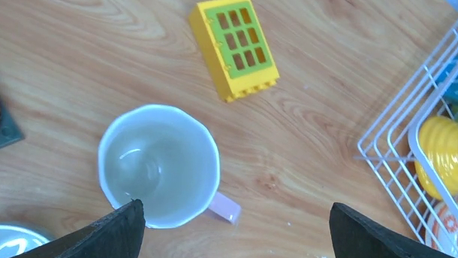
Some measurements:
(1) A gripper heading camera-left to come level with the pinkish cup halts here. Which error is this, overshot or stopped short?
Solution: Stopped short
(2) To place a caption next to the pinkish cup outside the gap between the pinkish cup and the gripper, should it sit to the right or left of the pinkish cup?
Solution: Left
